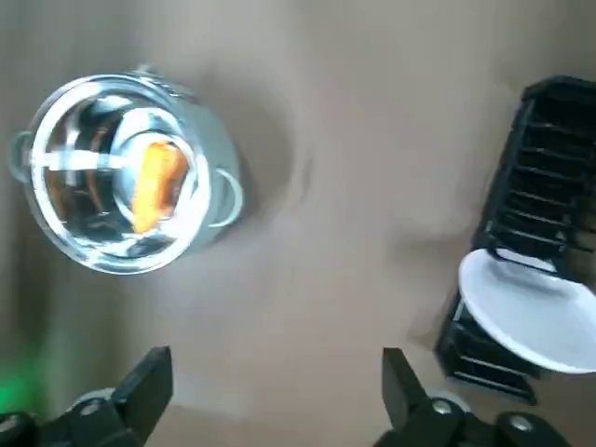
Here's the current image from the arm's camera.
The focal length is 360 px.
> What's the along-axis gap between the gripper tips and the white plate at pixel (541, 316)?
27.6 cm.
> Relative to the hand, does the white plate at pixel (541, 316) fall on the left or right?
Right.
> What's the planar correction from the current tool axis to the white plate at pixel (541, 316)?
Right: 30.5 cm, down: 9.0 cm.
